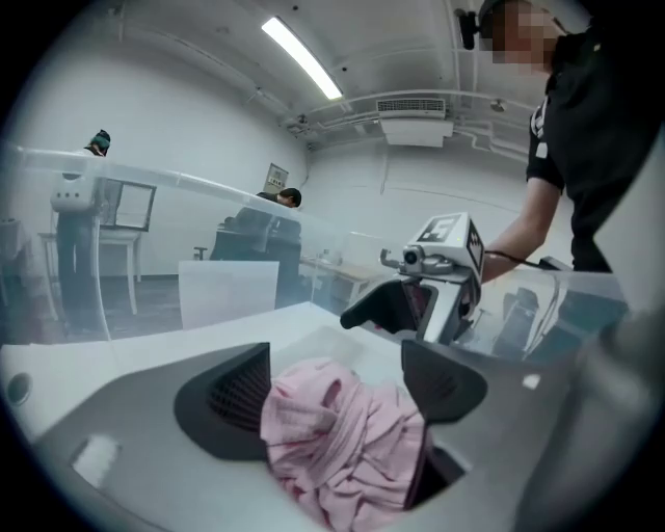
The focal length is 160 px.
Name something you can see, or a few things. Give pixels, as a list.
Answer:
- pink cloth (343, 447)

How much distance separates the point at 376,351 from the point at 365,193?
252.2 centimetres

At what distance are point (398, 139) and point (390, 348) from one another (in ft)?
8.631

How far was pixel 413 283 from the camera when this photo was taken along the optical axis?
0.187m

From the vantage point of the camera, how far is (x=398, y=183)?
2179 millimetres

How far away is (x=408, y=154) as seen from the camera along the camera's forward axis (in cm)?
207.0

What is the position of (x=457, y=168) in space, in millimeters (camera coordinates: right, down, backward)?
(1790, -1443, -1749)

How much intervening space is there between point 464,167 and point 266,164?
3.166 metres

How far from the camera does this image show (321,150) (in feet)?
9.275

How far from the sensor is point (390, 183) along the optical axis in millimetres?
2239

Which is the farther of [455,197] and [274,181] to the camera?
[274,181]

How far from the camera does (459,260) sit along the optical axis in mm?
145

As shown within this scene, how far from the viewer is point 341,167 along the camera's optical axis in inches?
103.29

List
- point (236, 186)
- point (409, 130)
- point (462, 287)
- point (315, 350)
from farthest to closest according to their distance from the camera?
1. point (236, 186)
2. point (409, 130)
3. point (315, 350)
4. point (462, 287)

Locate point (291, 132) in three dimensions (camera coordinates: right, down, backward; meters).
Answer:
(-0.847, -2.545, -2.385)

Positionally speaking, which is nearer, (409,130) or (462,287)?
(462,287)

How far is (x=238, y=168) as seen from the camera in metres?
1.956

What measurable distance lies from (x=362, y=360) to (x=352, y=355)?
0.081 feet
